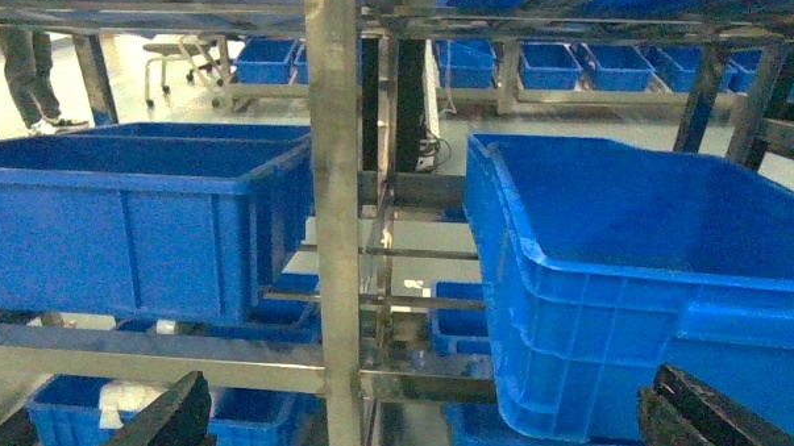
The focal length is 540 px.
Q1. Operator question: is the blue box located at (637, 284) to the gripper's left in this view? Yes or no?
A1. no

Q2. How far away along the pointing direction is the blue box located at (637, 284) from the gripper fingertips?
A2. 24.1cm

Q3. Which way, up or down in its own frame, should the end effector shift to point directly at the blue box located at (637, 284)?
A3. down

